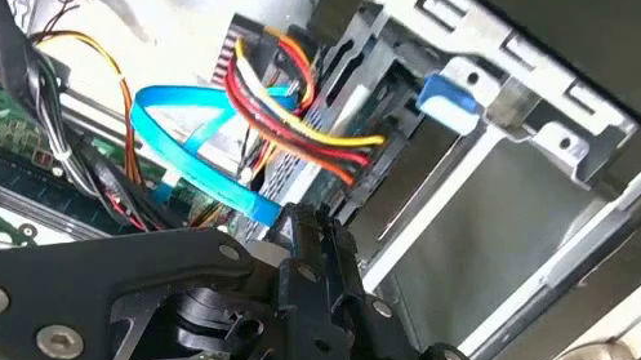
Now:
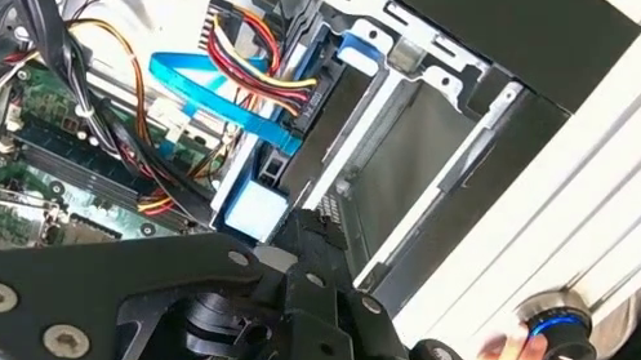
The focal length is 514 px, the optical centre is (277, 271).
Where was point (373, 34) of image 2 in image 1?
[473, 77]
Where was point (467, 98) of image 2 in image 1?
[594, 168]
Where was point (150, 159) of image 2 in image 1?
[141, 207]
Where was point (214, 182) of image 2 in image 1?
hidden
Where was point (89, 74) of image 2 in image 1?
[67, 96]
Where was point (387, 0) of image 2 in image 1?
[509, 34]
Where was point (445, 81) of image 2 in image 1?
[564, 144]
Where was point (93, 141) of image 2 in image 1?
[71, 180]
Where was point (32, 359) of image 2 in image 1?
on the gripper
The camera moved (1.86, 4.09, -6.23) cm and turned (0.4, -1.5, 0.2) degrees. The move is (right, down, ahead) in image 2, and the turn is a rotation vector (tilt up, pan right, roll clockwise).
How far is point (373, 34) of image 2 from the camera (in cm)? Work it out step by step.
Match in image 1: (473, 77)
Lens distortion: small
Without the rotation = (473, 77) rotated by (-0.4, 1.5, -0.2) degrees = (487, 78)
Disparity in x = 487 - 373 = 114 px
Pixels from centre = 487 - 277 = 210 px
Depth = (focal length * move right - pixels from centre * move ahead) / disparity = (514 * 1.86 - 210 * (-6.23)) / 114 = (956.04 - (-1308.3)) / 114 = 2264.34 / 114 = 19.9 cm
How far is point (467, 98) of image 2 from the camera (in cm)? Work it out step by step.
Match in image 1: (594, 168)
Lens distortion: small
Without the rotation = (594, 168) rotated by (-0.4, 1.5, -0.2) degrees = (612, 169)
Disparity in x = 612 - 467 = 145 px
Pixels from centre = 612 - 277 = 335 px
Depth = (focal length * move right - pixels from centre * move ahead) / disparity = (514 * 1.86 - 335 * (-6.23)) / 145 = (956.04 - (-2087.05)) / 145 = 3043.09 / 145 = 21.0 cm
